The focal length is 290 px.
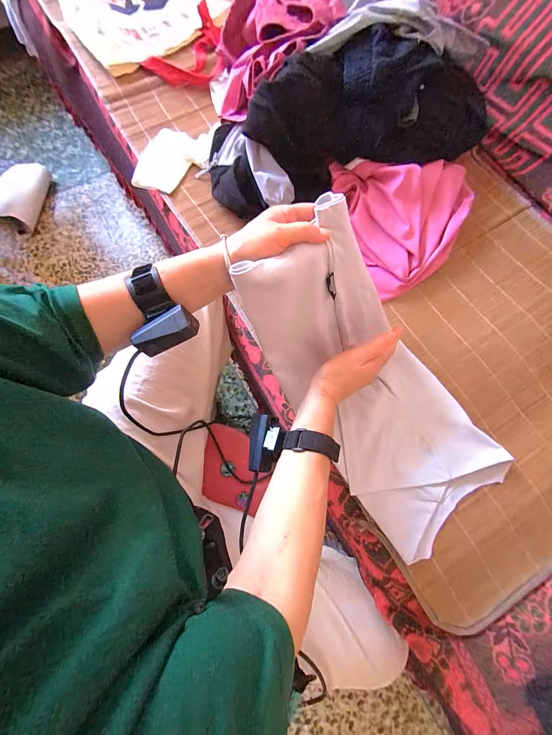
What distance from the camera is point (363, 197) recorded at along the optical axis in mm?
513

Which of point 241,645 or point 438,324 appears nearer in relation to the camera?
point 241,645

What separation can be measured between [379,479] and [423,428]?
10.3 centimetres

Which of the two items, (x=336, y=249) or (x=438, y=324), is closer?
(x=336, y=249)

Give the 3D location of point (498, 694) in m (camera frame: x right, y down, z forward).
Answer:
(0.277, 0.407, 0.330)

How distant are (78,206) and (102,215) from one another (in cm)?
9.0

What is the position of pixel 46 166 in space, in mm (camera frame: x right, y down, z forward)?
(-833, -732, 1100)

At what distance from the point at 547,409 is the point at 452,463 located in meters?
0.19

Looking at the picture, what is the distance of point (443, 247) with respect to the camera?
0.50m

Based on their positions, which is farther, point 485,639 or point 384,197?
point 384,197

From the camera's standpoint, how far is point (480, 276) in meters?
0.52

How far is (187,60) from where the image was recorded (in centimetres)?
67.5

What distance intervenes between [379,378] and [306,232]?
0.25 meters

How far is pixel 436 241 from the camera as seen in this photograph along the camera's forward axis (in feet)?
1.65

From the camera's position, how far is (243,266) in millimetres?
292

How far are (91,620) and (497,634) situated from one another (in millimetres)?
504

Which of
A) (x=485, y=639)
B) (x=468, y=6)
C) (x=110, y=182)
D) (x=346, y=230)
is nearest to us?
(x=346, y=230)

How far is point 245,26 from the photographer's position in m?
0.59

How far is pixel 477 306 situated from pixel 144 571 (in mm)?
600

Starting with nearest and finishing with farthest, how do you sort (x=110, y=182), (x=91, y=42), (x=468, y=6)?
(x=468, y=6) → (x=91, y=42) → (x=110, y=182)

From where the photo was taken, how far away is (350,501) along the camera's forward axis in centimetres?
42.8

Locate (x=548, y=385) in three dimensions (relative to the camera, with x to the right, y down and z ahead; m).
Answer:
(0.444, 0.031, 0.447)

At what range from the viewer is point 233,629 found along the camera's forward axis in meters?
0.19
